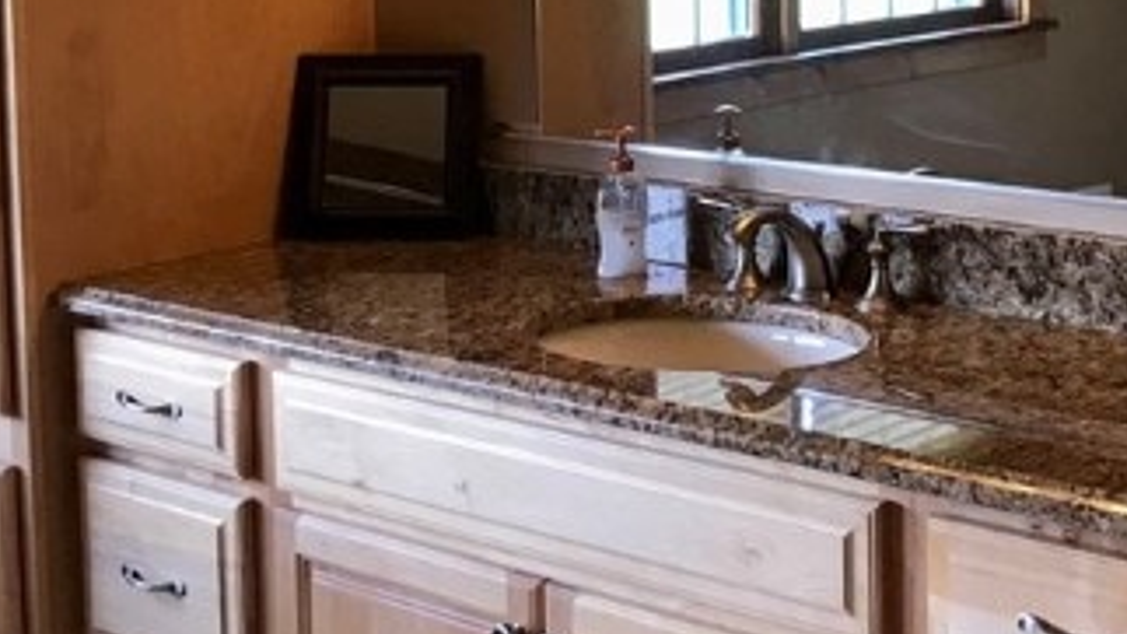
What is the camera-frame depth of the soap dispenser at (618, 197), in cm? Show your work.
Edge pixels: (621, 130), (621, 284)
True size parallel to the image plane ≈ 19.2 cm
Apparent size = 284 − 130 = 154 px
Focal length ≈ 2200 px
Distance from the camera = focal length × true size / apparent size = 2200 × 19.2 / 154 = 274.3 cm
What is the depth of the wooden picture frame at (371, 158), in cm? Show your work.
Edge pixels: (284, 146), (486, 146)
True size parallel to the image plane ≈ 27.6 cm
Apparent size = 486 − 284 = 202 px
Distance from the camera = focal length × true size / apparent size = 2200 × 27.6 / 202 = 300.6 cm
